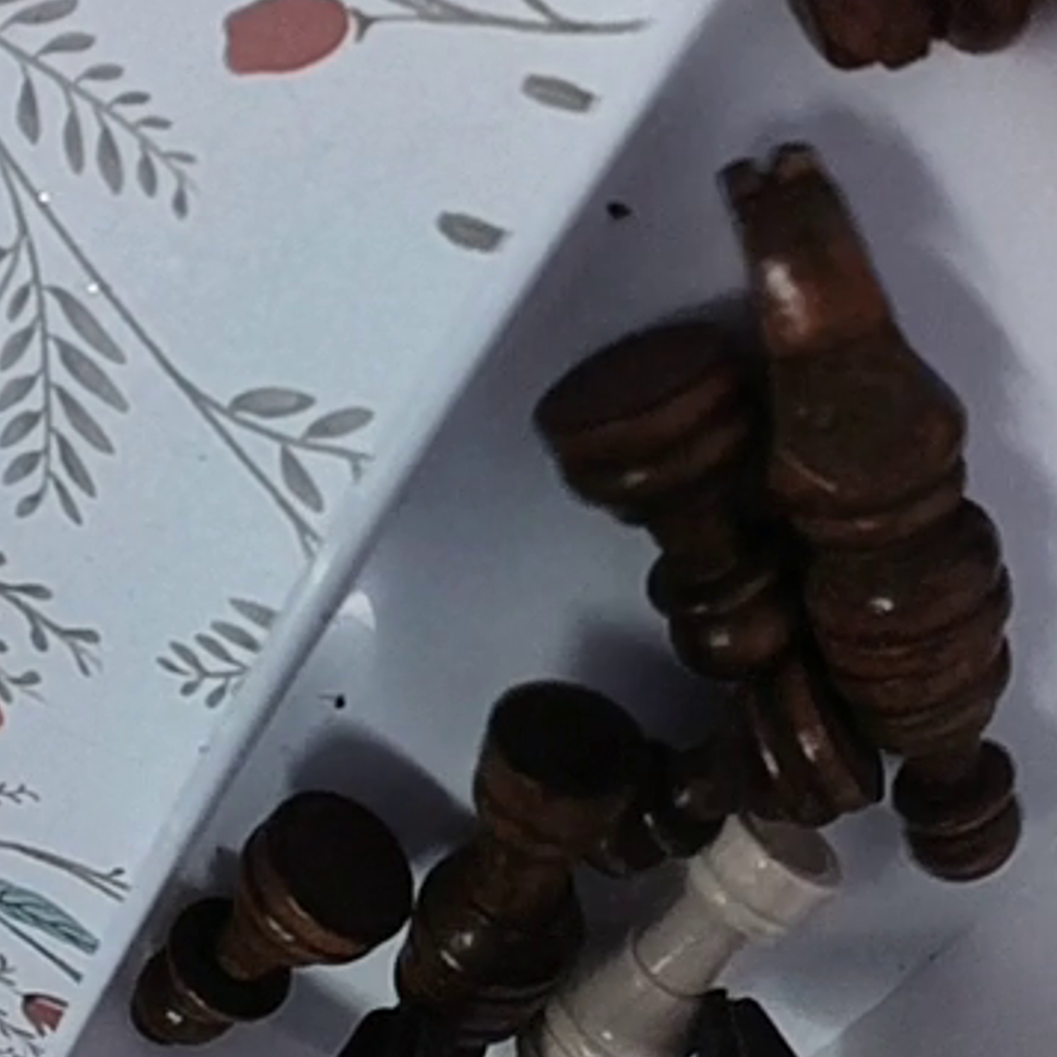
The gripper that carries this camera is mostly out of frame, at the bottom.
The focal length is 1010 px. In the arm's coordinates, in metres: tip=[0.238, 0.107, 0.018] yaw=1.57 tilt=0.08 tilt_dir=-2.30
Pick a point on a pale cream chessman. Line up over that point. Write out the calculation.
Pale cream chessman: at (611, 1037)
Spot straight below the gripper: (559, 1047)
Error right in the picture ≈ 0.005 m
Error up in the picture ≈ 0.005 m
Picture right, in the arm's axes = (cos(yaw), sin(yaw)) = (cos(1.57), sin(1.57)) = (0.001, 1.000)
Picture up, in the arm's axes = (-sin(yaw), cos(yaw)) = (-1.000, 0.001)
Move = error right * picture right + error up * picture up = 0.005 * (0.001, 1.000) + 0.005 * (-1.000, 0.001) = (-0.005, 0.005) m
New position = tip + move = (0.238, 0.107) + (-0.005, 0.005) = (0.233, 0.112) m
Length of the move = sqrt((-0.005)^2 + 0.005^2) = 0.007 m
Lined up to begin with (within 0.02 m)? 0.007 < 0.02, so yes
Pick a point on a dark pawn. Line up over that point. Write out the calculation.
Dark pawn: at (321, 898)
Spot straight below the gripper: (559, 1047)
Error right in the picture ≈ -0.022 m
Error up in the picture ≈ 0.019 m
Picture right, in the arm's axes = (cos(yaw), sin(yaw)) = (cos(1.57), sin(1.57)) = (0.001, 1.000)
Picture up, in the arm's axes = (-sin(yaw), cos(yaw)) = (-1.000, 0.001)
Move = error right * picture right + error up * picture up = -0.022 * (0.001, 1.000) + 0.019 * (-1.000, 0.001) = (-0.019, -0.022) m
New position = tip + move = (0.238, 0.107) + (-0.019, -0.022) = (0.219, 0.085) m
Length of the move = sqrt((-0.019)^2 + (-0.022)^2) = 0.029 m
Lined up to begin with (within 0.02 m)? 0.029 >= 0.02, so no
